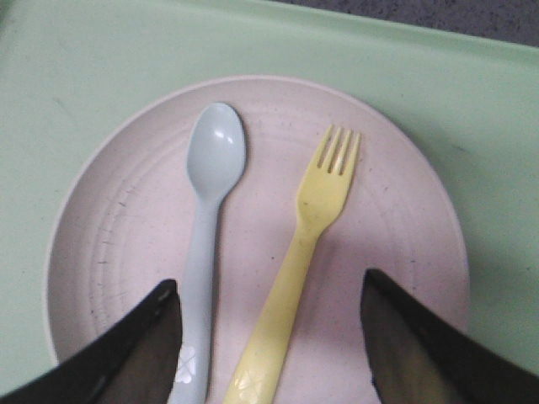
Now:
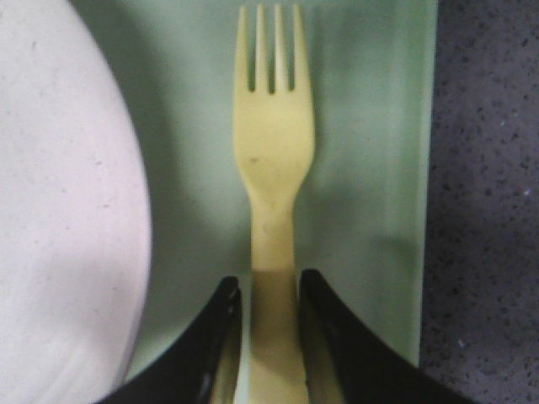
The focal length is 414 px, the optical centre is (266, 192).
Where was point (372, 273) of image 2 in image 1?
out of view
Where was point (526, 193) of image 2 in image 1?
out of view
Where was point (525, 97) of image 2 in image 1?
out of view
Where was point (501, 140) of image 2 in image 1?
out of view
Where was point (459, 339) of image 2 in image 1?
out of view
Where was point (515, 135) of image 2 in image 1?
out of view
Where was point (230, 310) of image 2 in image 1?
on the gripper
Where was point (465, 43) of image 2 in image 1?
out of view
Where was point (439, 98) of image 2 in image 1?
out of view
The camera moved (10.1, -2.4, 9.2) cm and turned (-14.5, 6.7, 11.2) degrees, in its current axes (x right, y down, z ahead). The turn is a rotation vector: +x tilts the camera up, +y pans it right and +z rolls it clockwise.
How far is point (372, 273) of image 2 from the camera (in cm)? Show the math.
In image 1: out of view, so can't triangulate
Depth by eye ~ 13.7 cm
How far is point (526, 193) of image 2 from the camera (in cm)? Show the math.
In image 1: out of view, so can't triangulate
Depth by eye ~ 14.2 cm
